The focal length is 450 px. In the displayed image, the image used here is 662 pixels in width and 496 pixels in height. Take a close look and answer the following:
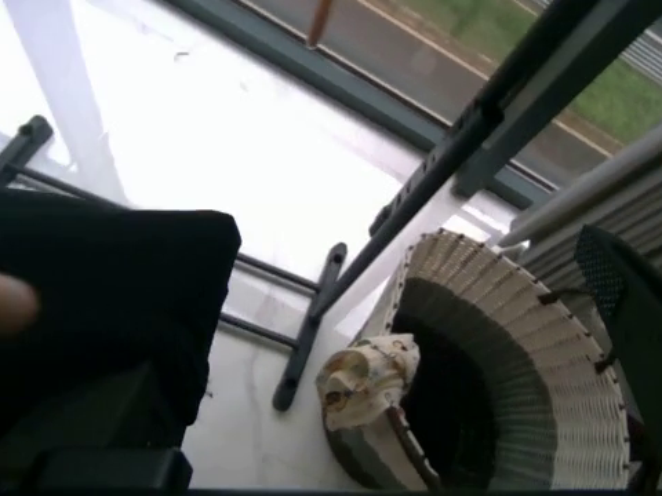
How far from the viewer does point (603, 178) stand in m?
0.945

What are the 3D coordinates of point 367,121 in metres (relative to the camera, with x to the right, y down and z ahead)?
(0.110, -0.372, 1.316)

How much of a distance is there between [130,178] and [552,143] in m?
1.090

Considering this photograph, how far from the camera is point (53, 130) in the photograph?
1056 millimetres

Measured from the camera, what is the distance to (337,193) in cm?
120.1

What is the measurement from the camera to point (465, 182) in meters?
1.263

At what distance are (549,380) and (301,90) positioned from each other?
990 millimetres

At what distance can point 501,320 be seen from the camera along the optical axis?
79.1cm

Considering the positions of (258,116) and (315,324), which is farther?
(258,116)

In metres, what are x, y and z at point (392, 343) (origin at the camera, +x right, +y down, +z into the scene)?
(0.079, 0.121, 0.567)

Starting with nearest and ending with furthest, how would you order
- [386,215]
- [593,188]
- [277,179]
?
[386,215]
[593,188]
[277,179]

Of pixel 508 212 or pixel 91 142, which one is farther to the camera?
pixel 508 212

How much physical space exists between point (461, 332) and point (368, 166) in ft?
1.867

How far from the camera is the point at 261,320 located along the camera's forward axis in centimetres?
102.3

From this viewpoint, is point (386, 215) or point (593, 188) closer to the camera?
point (386, 215)

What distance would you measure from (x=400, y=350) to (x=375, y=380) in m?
0.052

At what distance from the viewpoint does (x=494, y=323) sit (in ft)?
2.651

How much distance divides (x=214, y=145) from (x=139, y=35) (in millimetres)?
376

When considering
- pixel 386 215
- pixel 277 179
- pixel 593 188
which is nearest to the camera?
pixel 386 215

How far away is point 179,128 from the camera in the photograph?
115.3cm

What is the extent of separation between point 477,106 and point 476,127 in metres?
0.019

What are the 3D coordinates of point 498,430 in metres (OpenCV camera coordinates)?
(0.337, 0.367, 0.873)

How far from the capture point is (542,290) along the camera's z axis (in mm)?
688
